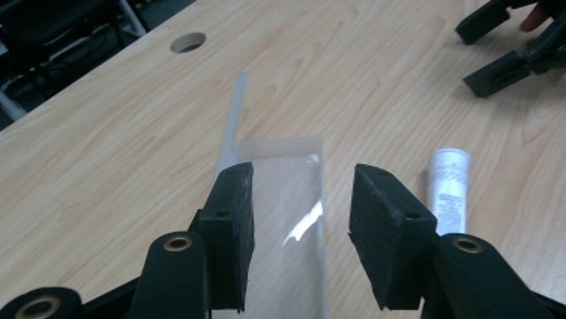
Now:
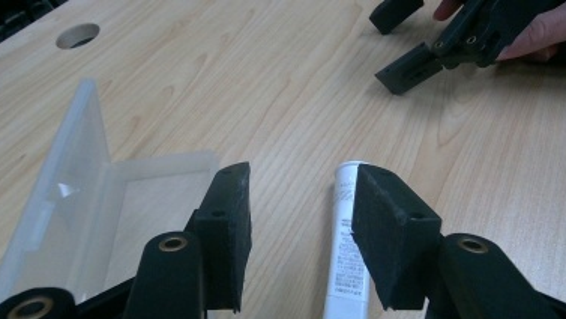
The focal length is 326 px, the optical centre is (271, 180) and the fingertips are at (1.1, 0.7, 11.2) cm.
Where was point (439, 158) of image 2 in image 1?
[524, 153]
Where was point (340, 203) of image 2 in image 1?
[436, 182]
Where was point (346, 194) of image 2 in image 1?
[442, 175]
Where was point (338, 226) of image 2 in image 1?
[436, 200]
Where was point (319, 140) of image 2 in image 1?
[409, 133]
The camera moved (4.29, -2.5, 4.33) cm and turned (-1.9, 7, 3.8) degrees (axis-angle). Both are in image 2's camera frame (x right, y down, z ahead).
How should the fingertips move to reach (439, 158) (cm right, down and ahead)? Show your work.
Same point in image 1: (524, 153)
Lens distortion: small
Corrected for the turn = (524, 153) rotated by (1.9, -7, -3.8) degrees = (464, 130)
Shift in y = 130 − 158 = -28 px
Pixels from centre = 130 − 180 = -50 px
Depth = (focal length × move down − pixels from centre × move ahead) ÷ shift = (326 × (-2.5) − (-50) × 4.33) ÷ (-28) = (-815 − (-216.5)) ÷ (-28) = -598.5 ÷ (-28) = 21.4 cm
Right of the camera = (x − centre x) × depth ÷ focal length = (439 − 271) × 21.4 ÷ 326 = 11.0 cm
Down from the camera = (y − centre y) × depth ÷ focal length = (158 − 180) × 21.4 ÷ 326 = -1.4 cm
From the fingertips = (right, down, depth) − fingertips = (11.0, -1.4, 21.4) − (1.1, 0.7, 11.2) = (9.9, -2.1, 10.2) cm
Would closing now pinch that exact spot? no
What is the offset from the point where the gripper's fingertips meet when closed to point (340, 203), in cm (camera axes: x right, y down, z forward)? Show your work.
Same point in image 1: (436, 182)
Lens distortion: small
Corrected for the turn = (436, 182) rotated by (1.9, -7, -3.8) degrees = (388, 162)
Shift in x = 388 − 340 = 48 px
Pixels from centre = 388 − 271 = 117 px
Depth = (focal length × move right − pixels from centre × move ahead) ÷ shift = (326 × 4.29 − 117 × 4.33) ÷ 48 = (1398.54 − 506.61) ÷ 48 = 891.93 ÷ 48 = 18.6 cm
Right of the camera = (x − centre x) × depth ÷ focal length = (340 − 271) × 18.6 ÷ 326 = 3.9 cm
Down from the camera = (y − centre y) × depth ÷ focal length = (203 − 180) × 18.6 ÷ 326 = 1.3 cm
From the fingertips = (right, down, depth) − fingertips = (3.9, 1.3, 18.6) − (1.1, 0.7, 11.2) = (2.8, 0.6, 7.4) cm
Would closing now pinch that exact spot? no
